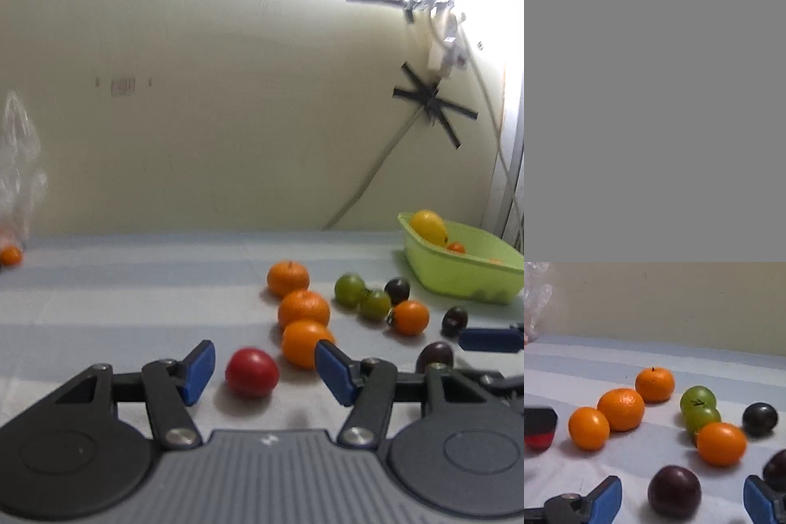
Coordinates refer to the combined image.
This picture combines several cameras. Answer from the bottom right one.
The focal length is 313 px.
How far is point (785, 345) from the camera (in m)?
0.437
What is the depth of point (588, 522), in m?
0.090
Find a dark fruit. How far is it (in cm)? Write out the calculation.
Position in the image: (759, 419)
Opposite edges: (760, 402), (760, 437)
Size in pixels = 437 - 402 = 35 px
Actual size ≈ 2.8 cm
Depth = focal length · actual size / size in pixels = 313 · 2.8 / 35 = 25.0 cm
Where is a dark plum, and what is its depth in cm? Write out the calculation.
Position in the image: (674, 492)
Opposite edges: (649, 483), (700, 502)
Size in pixels = √((700 - 649)² + (502 - 483)²) = 54 px
Actual size ≈ 3.0 cm
Depth = focal length · actual size / size in pixels = 313 · 3.0 / 54 = 17.4 cm
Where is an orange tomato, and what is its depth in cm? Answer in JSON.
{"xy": [721, 443], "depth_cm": 19.8}
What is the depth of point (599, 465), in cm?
21.3
